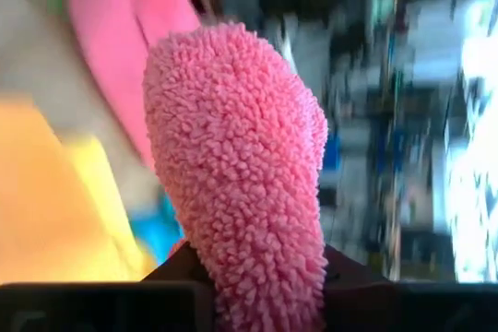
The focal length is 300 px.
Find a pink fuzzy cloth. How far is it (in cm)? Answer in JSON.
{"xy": [237, 123], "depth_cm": 7.4}
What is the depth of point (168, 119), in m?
0.079
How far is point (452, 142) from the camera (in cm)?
209.5
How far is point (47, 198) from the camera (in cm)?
18.2
